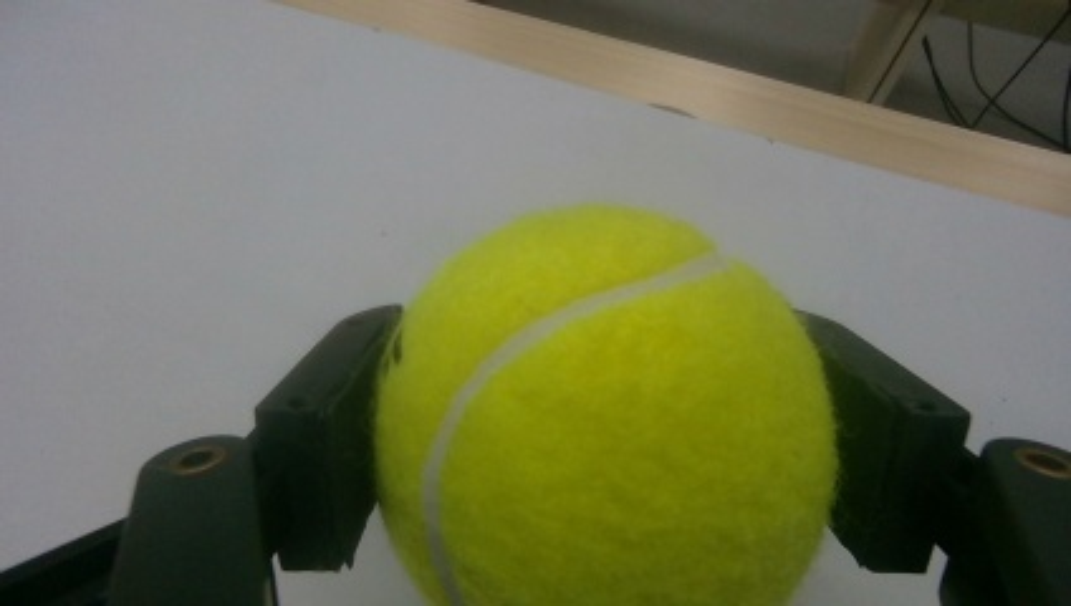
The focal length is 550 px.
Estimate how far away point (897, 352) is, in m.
0.18
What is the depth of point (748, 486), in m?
0.06
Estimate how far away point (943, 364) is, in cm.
17.6
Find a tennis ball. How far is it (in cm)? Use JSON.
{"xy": [607, 453], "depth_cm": 5.9}
